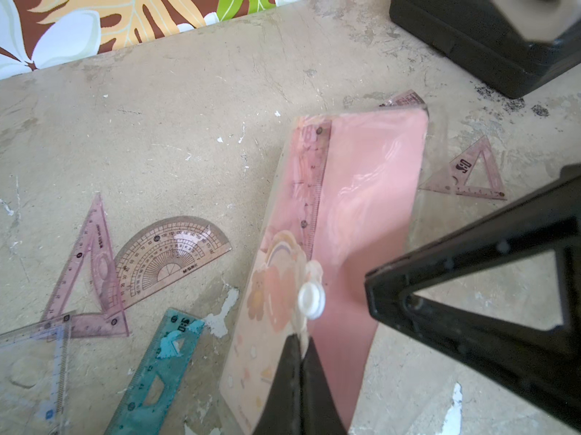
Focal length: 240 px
[request] What distance is the flat pink plastic ruler-set pouch located at (x=366, y=196) from the camera at in cm? No need to be exact.
[reply] About 10 cm from the camera.
[request] Which is farther from the spot the photo was taken from, the teal plastic ruler located at (x=154, y=372) or the translucent pink straight ruler located at (x=312, y=180)?
[reply] The teal plastic ruler is deeper.
[request] Quick one: the pink semicircular protractor located at (x=172, y=254) nearer the lens than the spot at pixel (x=347, y=248)?
[reply] No
[request] Along the viewing direction, how far away is the spot at pixel (x=321, y=25) in cm? No need to be exact.
[reply] Somewhere near 37 cm.
